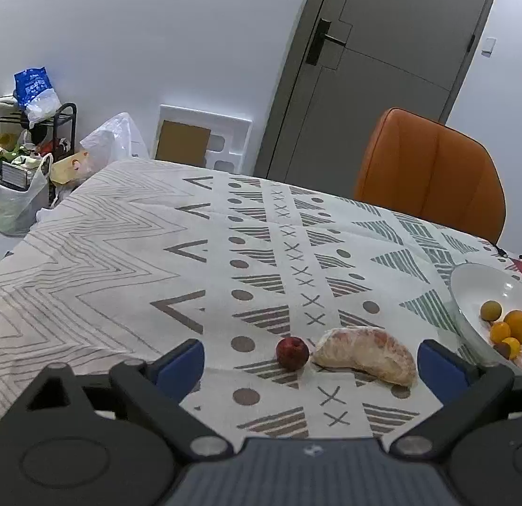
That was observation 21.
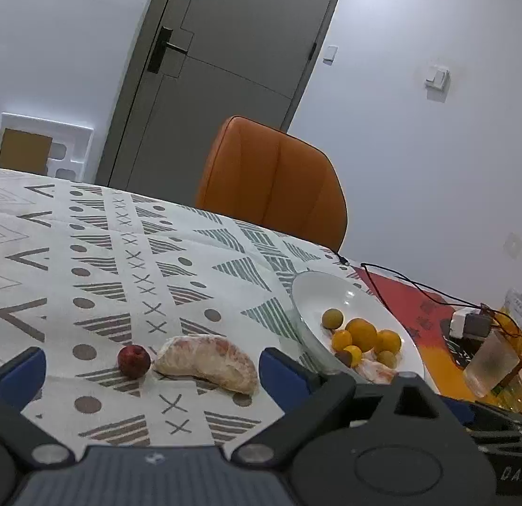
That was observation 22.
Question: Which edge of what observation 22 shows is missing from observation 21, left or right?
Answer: Right.

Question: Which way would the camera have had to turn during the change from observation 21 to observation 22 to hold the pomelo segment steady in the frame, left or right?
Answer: Left.

